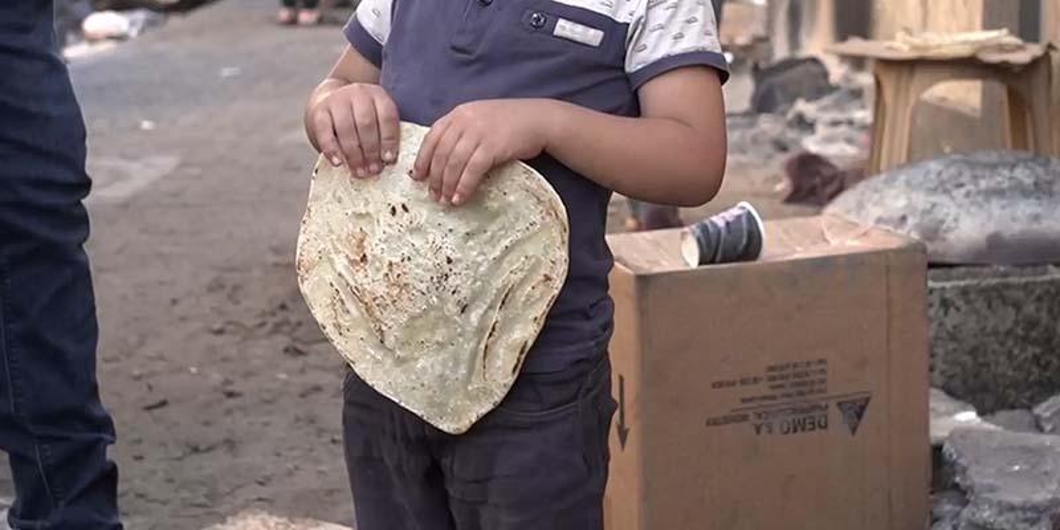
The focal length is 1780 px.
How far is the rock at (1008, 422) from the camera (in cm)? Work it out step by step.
Endpoints: (983, 418), (1036, 421)
Physical span ≈ 11.8 cm
Apparent span = sqrt((1036 - 983)^2 + (421 - 418)^2) = 53 px
Depth = focal length * physical span / apparent span = 1780 * 11.8 / 53 = 396.3 cm
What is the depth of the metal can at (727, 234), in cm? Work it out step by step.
Endpoints: (681, 234), (764, 234)
Physical span ≈ 15.6 cm
Apparent span = 764 - 681 = 83 px
Depth = focal length * physical span / apparent span = 1780 * 15.6 / 83 = 334.6 cm
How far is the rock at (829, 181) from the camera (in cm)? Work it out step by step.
Endpoints: (783, 170), (864, 176)
Physical span ≈ 33.0 cm
Apparent span = sqrt((864 - 783)^2 + (176 - 170)^2) = 81 px
Depth = focal length * physical span / apparent span = 1780 * 33.0 / 81 = 725.2 cm
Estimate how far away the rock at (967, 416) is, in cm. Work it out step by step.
Endpoints: (929, 427), (1000, 427)
Physical span ≈ 15.2 cm
Apparent span = 1000 - 929 = 71 px
Depth = focal length * physical span / apparent span = 1780 * 15.2 / 71 = 381.1 cm
